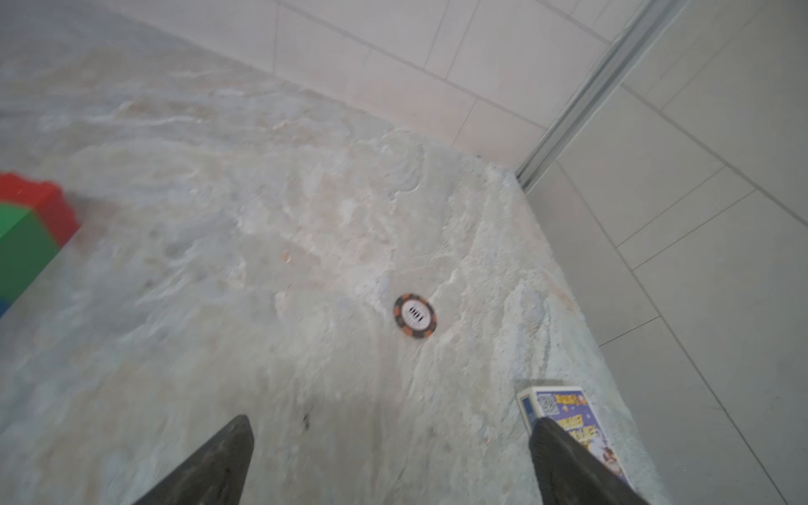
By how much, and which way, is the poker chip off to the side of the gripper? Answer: right by 0.015 meters
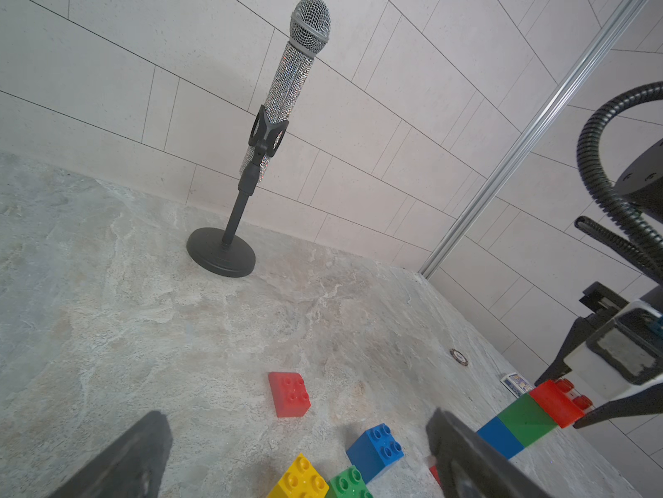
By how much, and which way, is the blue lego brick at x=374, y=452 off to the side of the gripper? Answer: right by 0.067 meters
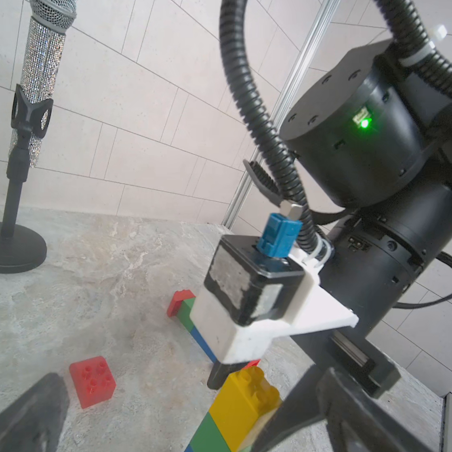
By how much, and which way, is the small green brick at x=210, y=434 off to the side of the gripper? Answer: right by 0.012 meters
